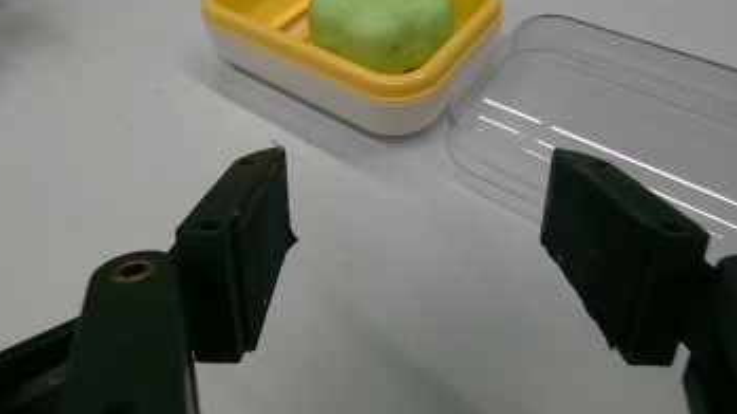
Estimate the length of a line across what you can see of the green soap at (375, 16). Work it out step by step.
True span ~ 6.3 cm
Opposite edges: (309, 16), (455, 16)
Span in pixels = 455 - 309 = 146 px
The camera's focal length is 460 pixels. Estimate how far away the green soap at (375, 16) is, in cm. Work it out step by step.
Depth = focal length * true span / span in pixels = 460 * 6.3 / 146 = 19.8 cm
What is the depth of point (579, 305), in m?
0.155
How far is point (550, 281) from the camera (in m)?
0.160
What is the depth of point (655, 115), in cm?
20.6
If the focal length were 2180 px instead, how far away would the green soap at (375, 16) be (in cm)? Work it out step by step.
Depth = focal length * true span / span in pixels = 2180 * 6.3 / 146 = 94.1 cm
